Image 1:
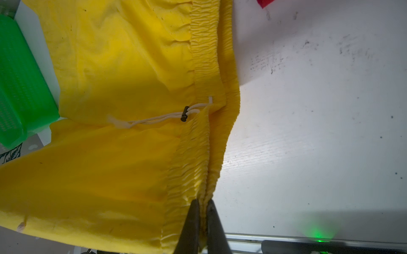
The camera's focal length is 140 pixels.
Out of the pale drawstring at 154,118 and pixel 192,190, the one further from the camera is the pale drawstring at 154,118.
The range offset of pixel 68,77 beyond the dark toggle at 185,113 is 165 millimeters.
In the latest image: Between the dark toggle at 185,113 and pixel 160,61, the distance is 99 millimeters.
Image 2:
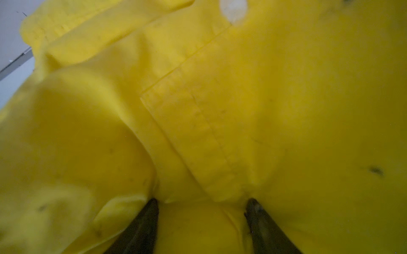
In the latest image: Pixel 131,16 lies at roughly 87 millimeters from the camera.
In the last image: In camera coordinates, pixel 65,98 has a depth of 70 millimeters.
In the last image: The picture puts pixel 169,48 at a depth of 81 millimeters.
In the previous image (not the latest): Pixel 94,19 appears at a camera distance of 291 millimeters.
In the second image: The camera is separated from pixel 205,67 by 82 millimeters.
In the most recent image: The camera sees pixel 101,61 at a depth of 76 millimeters.
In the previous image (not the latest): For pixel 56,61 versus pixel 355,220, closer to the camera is pixel 355,220.
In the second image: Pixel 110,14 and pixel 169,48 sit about 46 millimeters from each other.
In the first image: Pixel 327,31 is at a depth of 169 millimeters.
